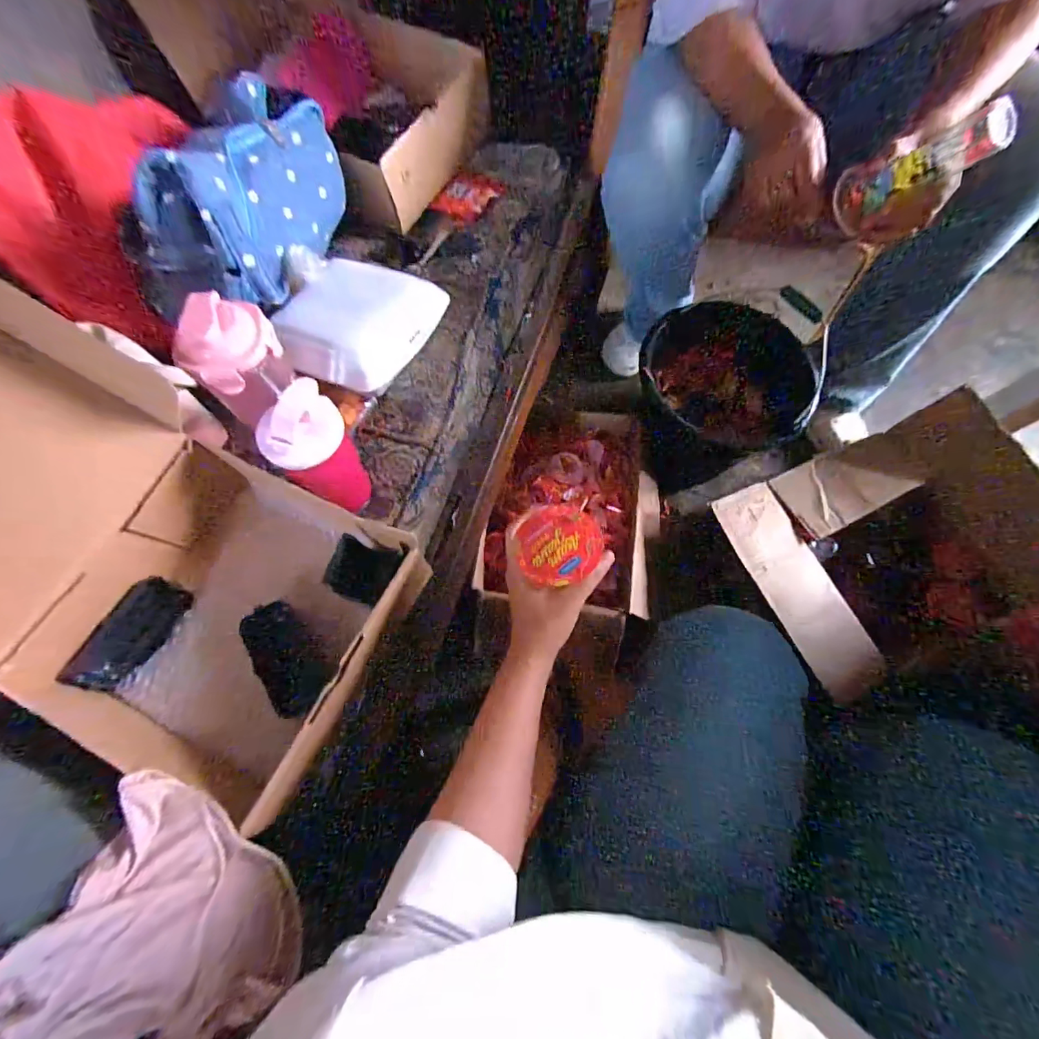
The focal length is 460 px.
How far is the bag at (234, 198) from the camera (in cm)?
53.5
